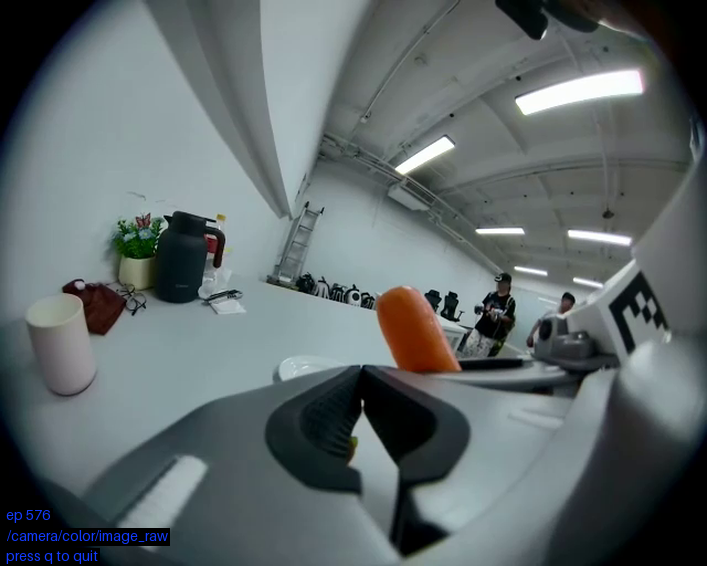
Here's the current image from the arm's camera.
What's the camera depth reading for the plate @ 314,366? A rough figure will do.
30 centimeters.
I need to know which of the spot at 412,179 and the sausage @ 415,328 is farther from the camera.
The spot at 412,179.
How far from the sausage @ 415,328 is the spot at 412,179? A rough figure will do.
357 centimeters.
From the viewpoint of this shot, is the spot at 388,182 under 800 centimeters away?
Yes.
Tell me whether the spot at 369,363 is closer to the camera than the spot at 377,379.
No.
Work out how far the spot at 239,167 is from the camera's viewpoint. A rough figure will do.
70 centimeters.
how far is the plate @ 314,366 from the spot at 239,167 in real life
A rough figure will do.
107 centimeters.
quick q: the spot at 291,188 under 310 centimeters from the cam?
Yes.
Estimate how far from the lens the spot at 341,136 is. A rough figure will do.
237 centimeters.
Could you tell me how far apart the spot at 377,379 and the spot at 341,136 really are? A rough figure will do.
350 centimeters.
